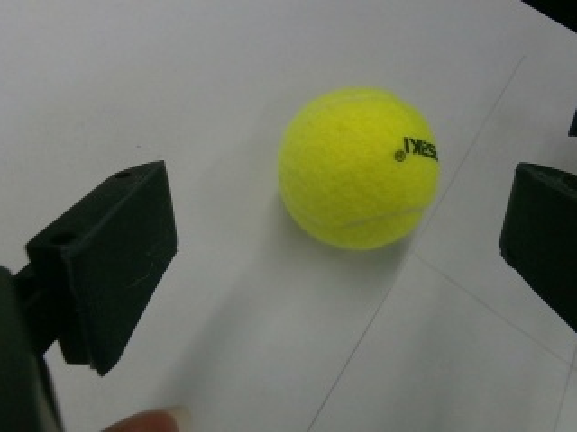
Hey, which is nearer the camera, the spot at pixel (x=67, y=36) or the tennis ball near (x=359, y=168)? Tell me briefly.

The closer one is the tennis ball near (x=359, y=168).

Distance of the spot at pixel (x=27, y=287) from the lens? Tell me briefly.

2.8 inches, roughly.

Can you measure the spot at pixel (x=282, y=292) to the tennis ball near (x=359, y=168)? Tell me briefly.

Roughly 2.7 inches.

